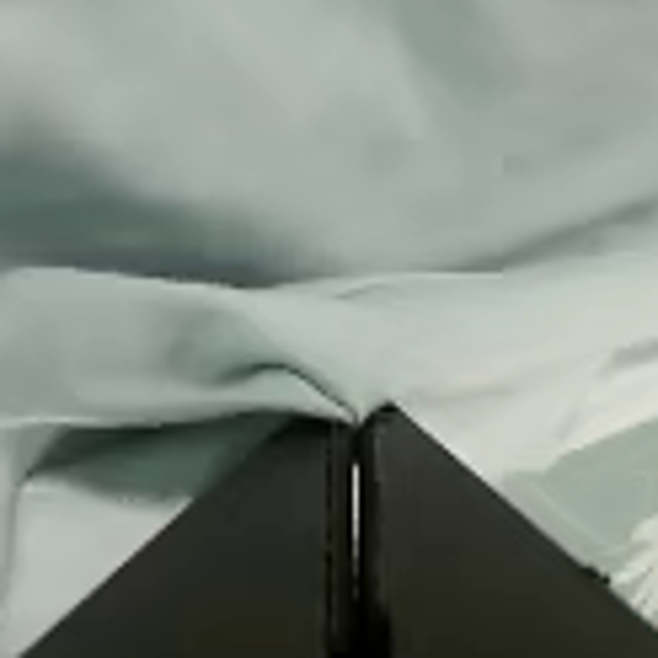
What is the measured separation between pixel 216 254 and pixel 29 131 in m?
0.06

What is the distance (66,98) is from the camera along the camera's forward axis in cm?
23.6

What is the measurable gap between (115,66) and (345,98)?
0.06 m

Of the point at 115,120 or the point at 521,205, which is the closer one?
the point at 115,120

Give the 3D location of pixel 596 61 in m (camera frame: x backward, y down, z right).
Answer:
(-0.332, -0.070, 0.070)

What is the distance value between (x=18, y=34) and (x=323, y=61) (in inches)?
2.86

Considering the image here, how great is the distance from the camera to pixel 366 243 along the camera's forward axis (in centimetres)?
31.0

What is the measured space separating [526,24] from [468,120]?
0.03 m

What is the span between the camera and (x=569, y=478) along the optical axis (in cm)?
43.7

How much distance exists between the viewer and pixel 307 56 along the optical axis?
0.27 meters

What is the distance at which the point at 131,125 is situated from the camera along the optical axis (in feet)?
0.81

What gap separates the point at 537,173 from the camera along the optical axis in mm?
341

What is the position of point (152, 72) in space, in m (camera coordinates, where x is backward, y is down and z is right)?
(-0.246, -0.049, -0.034)

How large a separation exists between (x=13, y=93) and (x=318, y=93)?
7.3 cm

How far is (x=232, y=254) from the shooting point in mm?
282

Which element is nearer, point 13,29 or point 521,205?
point 13,29

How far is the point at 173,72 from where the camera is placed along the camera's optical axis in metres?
0.25

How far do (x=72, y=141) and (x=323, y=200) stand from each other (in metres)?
0.07

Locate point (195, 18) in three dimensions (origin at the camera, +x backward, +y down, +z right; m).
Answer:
(-0.248, -0.060, -0.026)

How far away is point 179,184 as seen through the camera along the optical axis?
26.3 centimetres
